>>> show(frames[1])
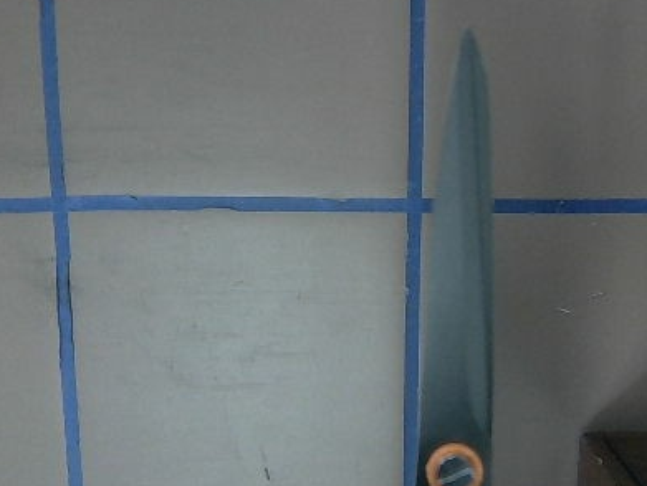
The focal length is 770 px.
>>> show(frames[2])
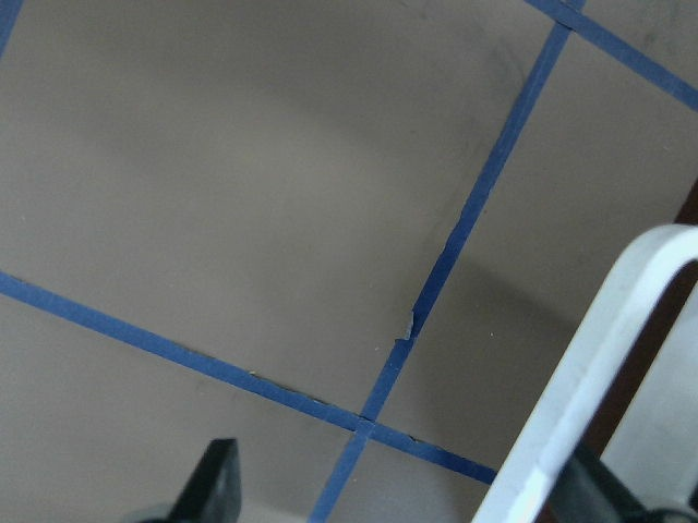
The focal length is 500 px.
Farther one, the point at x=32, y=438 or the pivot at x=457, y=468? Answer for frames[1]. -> The point at x=32, y=438.
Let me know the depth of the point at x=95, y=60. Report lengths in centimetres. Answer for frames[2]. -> 23.2 cm.
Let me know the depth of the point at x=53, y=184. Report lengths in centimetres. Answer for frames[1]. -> 54.1 cm.
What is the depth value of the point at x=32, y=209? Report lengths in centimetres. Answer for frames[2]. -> 23.9 cm.
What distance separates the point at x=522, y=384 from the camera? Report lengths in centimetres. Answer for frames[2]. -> 29.2 cm.
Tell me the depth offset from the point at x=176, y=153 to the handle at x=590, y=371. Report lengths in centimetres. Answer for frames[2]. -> -10.3 cm.
